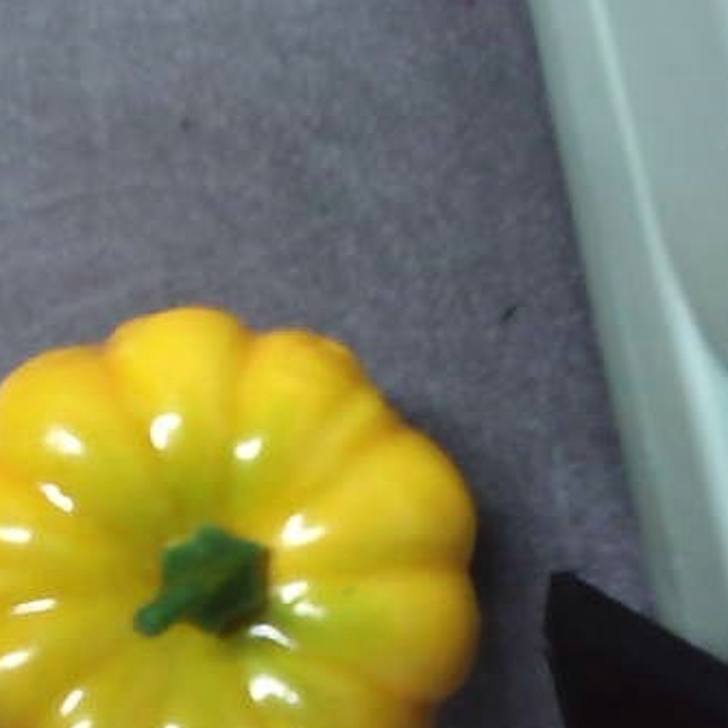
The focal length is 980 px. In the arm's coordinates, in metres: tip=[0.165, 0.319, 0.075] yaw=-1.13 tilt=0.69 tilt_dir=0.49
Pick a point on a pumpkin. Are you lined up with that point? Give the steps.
Pumpkin: pixel (203, 598)
Spot straight below the gripper: (227, 609)
Offset right in the picture ≈ -0.003 m
Offset up in the picture ≈ 0.000 m
Picture right, in the arm's axes = (cos(yaw), sin(yaw)) = (cos(-1.13), sin(-1.13)) = (0.427, -0.904)
Picture up, in the arm's axes = (-sin(yaw), cos(yaw)) = (0.904, 0.427)
Move = offset right × picture right + offset up × picture up = -0.003 × (0.427, -0.904) + 0.000 × (0.904, 0.427) = (-0.001, 0.003) m
New position = tip + move = (0.165, 0.319) + (-0.001, 0.003) = (0.164, 0.322) m
Length of the move = √((-0.001)² + 0.003²) = 0.003 m
Lined up (within 0.02 m)? 0.003 < 0.02, so yes
